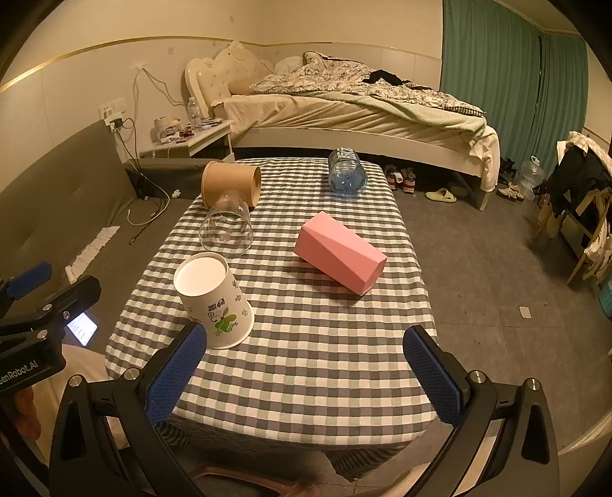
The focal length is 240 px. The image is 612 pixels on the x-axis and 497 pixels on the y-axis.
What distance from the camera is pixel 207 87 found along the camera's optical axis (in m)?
1.218

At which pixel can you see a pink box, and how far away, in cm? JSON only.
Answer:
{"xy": [338, 252], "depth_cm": 25.1}

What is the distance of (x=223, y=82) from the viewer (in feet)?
4.476

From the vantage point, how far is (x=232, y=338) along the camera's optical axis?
219mm

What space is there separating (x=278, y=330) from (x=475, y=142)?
1.579m

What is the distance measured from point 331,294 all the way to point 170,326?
197mm

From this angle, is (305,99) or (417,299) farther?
(305,99)

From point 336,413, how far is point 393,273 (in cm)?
18.7

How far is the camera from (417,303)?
25.7 centimetres

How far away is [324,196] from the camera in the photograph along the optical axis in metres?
0.433

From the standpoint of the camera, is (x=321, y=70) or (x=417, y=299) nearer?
(x=417, y=299)

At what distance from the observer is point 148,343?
217 millimetres

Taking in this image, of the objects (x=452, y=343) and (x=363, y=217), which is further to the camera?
(x=452, y=343)

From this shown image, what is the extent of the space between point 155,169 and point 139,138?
428 millimetres

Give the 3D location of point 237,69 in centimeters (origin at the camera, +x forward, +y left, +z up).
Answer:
(149.9, 59.2, 161.5)

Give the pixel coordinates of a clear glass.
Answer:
(226, 229)

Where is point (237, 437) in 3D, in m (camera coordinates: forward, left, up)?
(0.165, 0.063, -0.168)

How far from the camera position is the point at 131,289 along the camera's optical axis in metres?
0.528

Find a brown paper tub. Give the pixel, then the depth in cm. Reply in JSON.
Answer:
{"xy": [231, 187], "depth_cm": 35.6}

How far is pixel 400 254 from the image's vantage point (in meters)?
0.316

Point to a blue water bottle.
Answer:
(345, 178)
